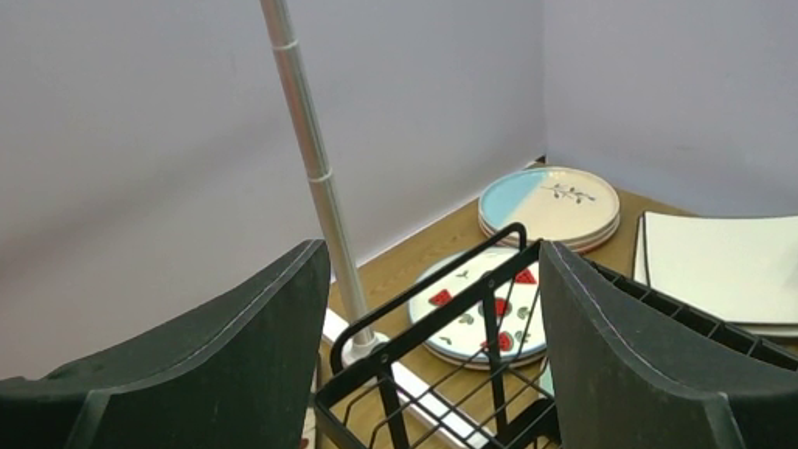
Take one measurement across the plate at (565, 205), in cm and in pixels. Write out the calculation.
Physical size ~ 20.9 cm
Edge pixels: (481, 195), (618, 210)
Apparent size = sqrt((618 - 481)**2 + (210 - 195)**2) = 138 px
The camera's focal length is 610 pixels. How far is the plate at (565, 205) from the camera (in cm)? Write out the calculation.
Distance = focal length * physical size / apparent size = 610 * 20.9 / 138 = 92.4 cm
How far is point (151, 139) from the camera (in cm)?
63.4
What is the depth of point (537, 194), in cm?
94.0
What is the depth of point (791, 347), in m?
0.66
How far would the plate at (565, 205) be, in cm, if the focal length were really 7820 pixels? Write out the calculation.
Distance = focal length * physical size / apparent size = 7820 * 20.9 / 138 = 1184.3 cm
